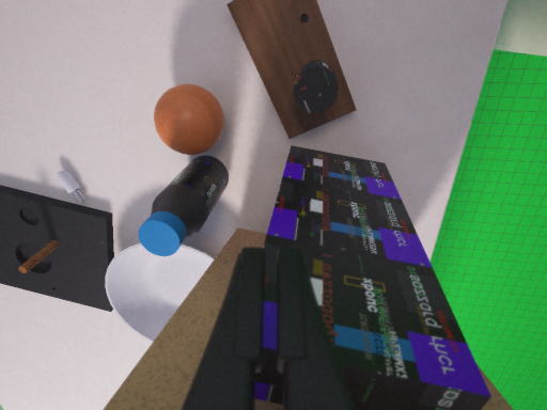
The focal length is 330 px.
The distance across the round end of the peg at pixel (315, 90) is 3.0 centimetres.
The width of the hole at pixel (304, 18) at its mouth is 0.6 centimetres.
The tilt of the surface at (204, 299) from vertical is 18°.
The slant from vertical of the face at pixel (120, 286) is 41°.
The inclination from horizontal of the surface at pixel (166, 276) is 0°.
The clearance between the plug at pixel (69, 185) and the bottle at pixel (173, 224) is 12.0 centimetres.
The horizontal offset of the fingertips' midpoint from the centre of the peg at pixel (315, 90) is 2.8 centimetres.
